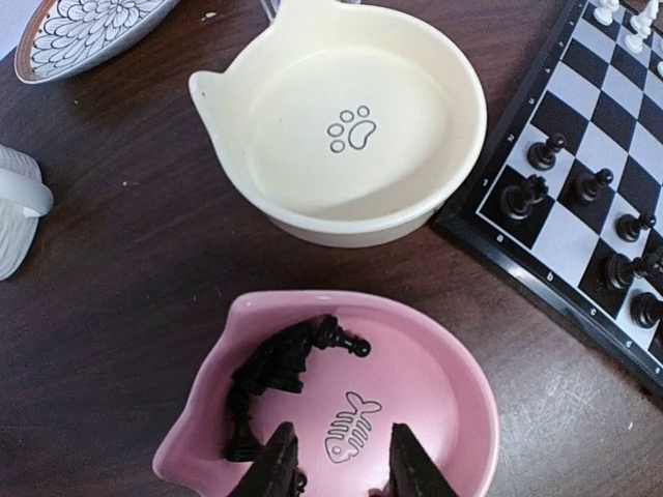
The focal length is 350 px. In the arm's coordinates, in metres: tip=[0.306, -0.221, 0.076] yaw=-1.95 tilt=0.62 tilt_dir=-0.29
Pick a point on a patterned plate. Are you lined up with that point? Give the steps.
Patterned plate: pixel (73, 35)
Spot straight below the gripper: (353, 399)
Gap right in the picture ≈ -0.256 m
Gap up in the picture ≈ 0.275 m
Picture right, in the arm's axes = (cos(yaw), sin(yaw)) = (cos(-1.95), sin(-1.95)) = (-0.370, -0.929)
Picture up, in the arm's axes = (-sin(yaw), cos(yaw)) = (0.929, -0.370)
Move = gap right × picture right + gap up × picture up = -0.256 × (-0.370, -0.929) + 0.275 × (0.929, -0.370) = (0.350, 0.136) m
Target = tip + move = (0.306, -0.221) + (0.350, 0.136) = (0.656, -0.085) m
Distance to move = √(0.350² + 0.136²) = 0.375 m
Lined up (within 0.02 m)? 0.375 ≥ 0.02, so no
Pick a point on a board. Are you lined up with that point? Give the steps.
Board: pixel (593, 92)
Spot straight below the gripper: (353, 399)
Gap right in the picture ≈ 0.150 m
Gap up in the picture ≈ 0.166 m
Picture right, in the arm's axes = (cos(yaw), sin(yaw)) = (cos(-1.95), sin(-1.95)) = (-0.370, -0.929)
Picture up, in the arm's axes = (-sin(yaw), cos(yaw)) = (0.929, -0.370)
Move = gap right × picture right + gap up × picture up = 0.150 × (-0.370, -0.929) + 0.166 × (0.929, -0.370) = (0.099, -0.201) m
Target = tip + move = (0.306, -0.221) + (0.099, -0.201) = (0.405, -0.422) m
Distance to move = √(0.099² + (-0.201)²) = 0.224 m
Lined up (within 0.02 m)? 0.224 ≥ 0.02, so no
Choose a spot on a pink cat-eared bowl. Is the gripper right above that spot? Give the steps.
Pink cat-eared bowl: pixel (429, 385)
Spot straight below the gripper: (353, 399)
Gap right in the picture ≈ 0.034 m
Gap up in the picture ≈ 0.006 m
Picture right, in the arm's axes = (cos(yaw), sin(yaw)) = (cos(-1.95), sin(-1.95)) = (-0.370, -0.929)
Picture up, in the arm's axes = (-sin(yaw), cos(yaw)) = (0.929, -0.370)
Move = gap right × picture right + gap up × picture up = 0.034 × (-0.370, -0.929) + 0.006 × (0.929, -0.370) = (-0.007, -0.034) m
Target = tip + move = (0.306, -0.221) + (-0.007, -0.034) = (0.299, -0.255) m
Distance to move = √((-0.007)² + (-0.034)²) = 0.035 m
Lined up (within 0.02 m)? 0.035 ≥ 0.02, so no
